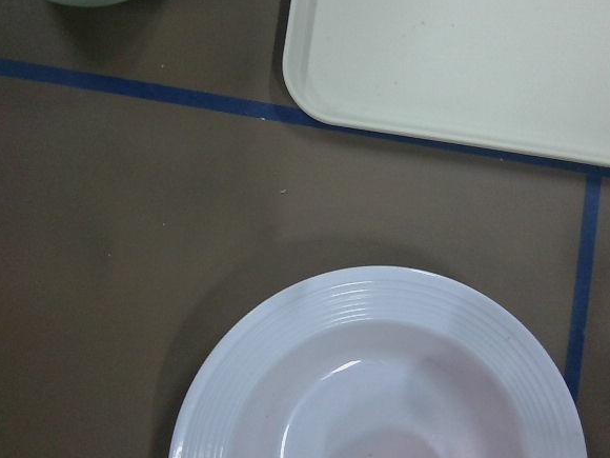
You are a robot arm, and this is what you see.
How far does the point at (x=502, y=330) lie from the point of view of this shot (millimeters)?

About 273 mm.

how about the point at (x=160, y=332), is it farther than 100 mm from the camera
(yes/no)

Yes.

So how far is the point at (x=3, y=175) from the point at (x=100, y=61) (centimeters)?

About 9.2 cm.

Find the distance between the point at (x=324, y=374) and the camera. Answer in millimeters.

About 284 mm.

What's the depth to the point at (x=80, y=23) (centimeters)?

About 30.4 cm.

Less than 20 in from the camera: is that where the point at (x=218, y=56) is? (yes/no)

Yes.

